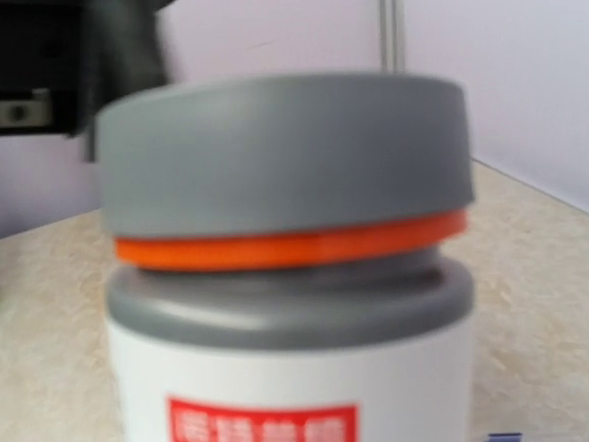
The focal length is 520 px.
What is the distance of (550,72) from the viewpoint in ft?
2.09

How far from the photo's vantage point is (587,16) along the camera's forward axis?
558 millimetres

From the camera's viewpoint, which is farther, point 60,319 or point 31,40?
point 60,319

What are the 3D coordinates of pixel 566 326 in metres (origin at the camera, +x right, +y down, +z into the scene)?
(0.251, 0.098, 0.441)

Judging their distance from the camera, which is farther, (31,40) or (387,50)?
(387,50)

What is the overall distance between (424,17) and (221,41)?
0.34 metres

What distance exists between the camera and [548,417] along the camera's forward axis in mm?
360

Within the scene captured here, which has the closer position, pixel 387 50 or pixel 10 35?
pixel 10 35

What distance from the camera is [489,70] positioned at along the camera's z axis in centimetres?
73.4

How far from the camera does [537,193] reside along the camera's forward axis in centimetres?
66.5

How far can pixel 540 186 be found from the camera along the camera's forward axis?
0.71 m

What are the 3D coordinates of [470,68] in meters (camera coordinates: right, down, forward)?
(0.275, -0.238, 0.767)

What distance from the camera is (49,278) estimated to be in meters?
0.58

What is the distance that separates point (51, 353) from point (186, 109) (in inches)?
19.43

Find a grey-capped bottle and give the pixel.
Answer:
(293, 379)

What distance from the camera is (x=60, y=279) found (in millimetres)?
578

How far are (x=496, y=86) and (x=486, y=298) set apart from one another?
1.268 ft

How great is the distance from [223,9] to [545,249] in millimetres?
561
